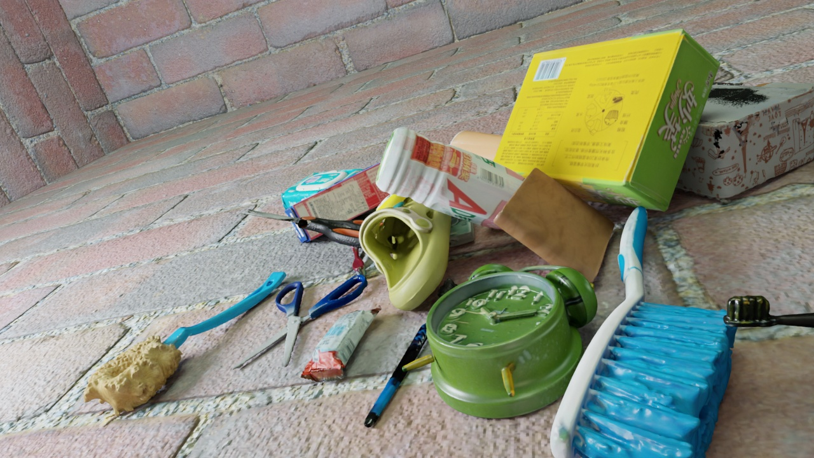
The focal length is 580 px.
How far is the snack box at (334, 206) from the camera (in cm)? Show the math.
Edges: (294, 227), (387, 195)
Actual span parallel to the image plane ~ 14.3 cm
Apparent span = sqrt((387 - 294)**2 + (227 - 195)**2) = 98 px
Distance from the camera = focal length * actual span / apparent span = 580 * 14.3 / 98 = 84.6 cm
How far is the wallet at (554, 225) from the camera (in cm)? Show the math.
Edges: (513, 194), (603, 259)
Actual span parallel to the image plane ~ 10.4 cm
Apparent span = sqrt((603 - 513)**2 + (259 - 194)**2) = 111 px
Distance from the camera = focal length * actual span / apparent span = 580 * 10.4 / 111 = 54.3 cm
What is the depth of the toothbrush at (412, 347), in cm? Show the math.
Edges: (452, 279), (369, 427)
Actual span parallel to the image plane ~ 14.7 cm
Apparent span = sqrt((452 - 369)**2 + (427 - 279)**2) = 170 px
Distance from the camera = focal length * actual span / apparent span = 580 * 14.7 / 170 = 50.2 cm
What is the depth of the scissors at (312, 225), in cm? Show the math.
Edges: (248, 210), (358, 237)
Actual span parallel to the image plane ~ 14.7 cm
Apparent span = sqrt((358 - 248)**2 + (237 - 210)**2) = 113 px
Distance from the camera = focal length * actual span / apparent span = 580 * 14.7 / 113 = 75.5 cm
